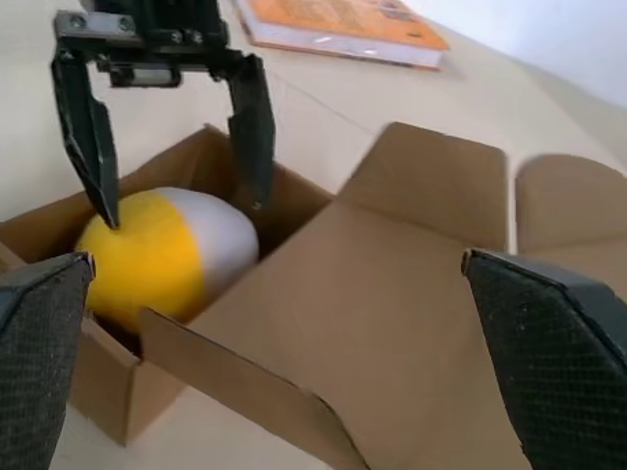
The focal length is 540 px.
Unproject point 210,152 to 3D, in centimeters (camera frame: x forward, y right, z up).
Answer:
(29.8, -5.8, 4.6)

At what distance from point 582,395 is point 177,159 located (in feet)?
0.803

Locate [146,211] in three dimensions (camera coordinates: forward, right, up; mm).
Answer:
(227, -72, 10)

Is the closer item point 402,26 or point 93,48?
point 93,48

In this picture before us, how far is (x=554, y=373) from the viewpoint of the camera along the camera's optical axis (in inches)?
3.03

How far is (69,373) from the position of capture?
0.089 metres

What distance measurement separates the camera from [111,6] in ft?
0.710

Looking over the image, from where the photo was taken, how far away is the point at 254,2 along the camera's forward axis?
0.615 m

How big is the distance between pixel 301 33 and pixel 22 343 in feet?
1.853

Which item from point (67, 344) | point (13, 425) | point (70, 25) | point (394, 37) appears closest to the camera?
point (13, 425)

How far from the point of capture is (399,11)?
0.726 metres

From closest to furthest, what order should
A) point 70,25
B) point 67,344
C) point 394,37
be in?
point 67,344 < point 70,25 < point 394,37

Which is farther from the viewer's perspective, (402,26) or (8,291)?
(402,26)

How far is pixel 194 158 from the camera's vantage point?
29.4 cm

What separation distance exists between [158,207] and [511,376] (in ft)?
0.575

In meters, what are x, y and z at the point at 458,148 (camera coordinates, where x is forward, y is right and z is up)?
(0.251, 0.064, 0.039)

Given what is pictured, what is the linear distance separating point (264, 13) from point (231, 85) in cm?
38.1

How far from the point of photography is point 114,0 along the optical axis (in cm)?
21.4

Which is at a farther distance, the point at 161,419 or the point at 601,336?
the point at 161,419

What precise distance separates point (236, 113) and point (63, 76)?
0.077 m

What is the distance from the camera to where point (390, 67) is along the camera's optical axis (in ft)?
2.065

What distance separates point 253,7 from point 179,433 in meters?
0.508

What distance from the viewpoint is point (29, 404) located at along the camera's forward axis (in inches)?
2.69
